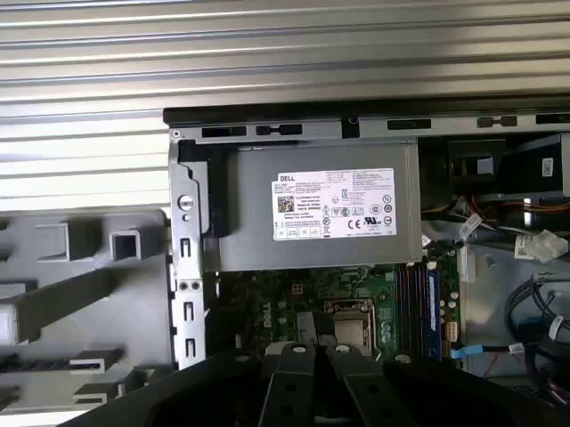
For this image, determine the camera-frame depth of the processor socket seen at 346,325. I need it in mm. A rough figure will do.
362 mm

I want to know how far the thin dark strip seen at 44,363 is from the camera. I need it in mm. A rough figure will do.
372 mm

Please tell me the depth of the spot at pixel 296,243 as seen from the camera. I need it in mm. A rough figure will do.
223 mm

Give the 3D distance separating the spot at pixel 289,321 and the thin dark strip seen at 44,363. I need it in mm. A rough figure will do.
266 mm

